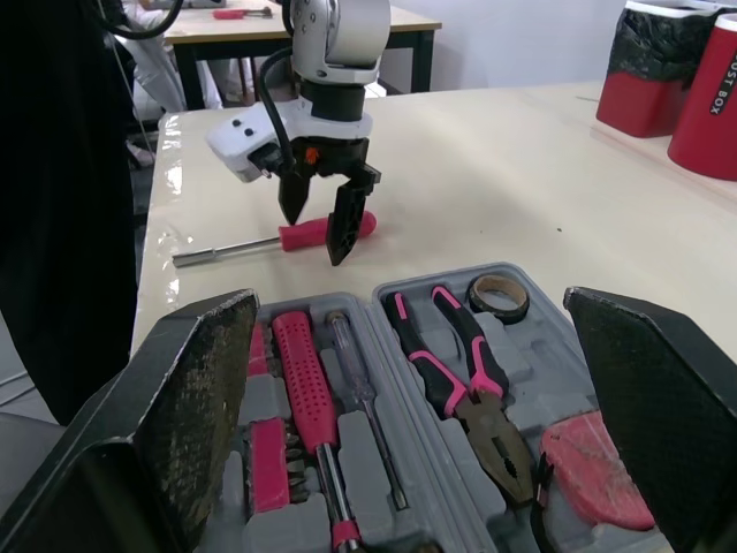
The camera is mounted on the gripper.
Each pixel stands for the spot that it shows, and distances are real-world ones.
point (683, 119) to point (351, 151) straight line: 46.4 centimetres
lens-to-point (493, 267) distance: 34.2 centimetres
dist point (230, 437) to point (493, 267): 28.8 centimetres
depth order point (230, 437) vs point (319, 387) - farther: point (319, 387)
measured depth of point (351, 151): 33.1 centimetres
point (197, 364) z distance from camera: 6.9 centimetres
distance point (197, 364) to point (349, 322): 23.3 centimetres
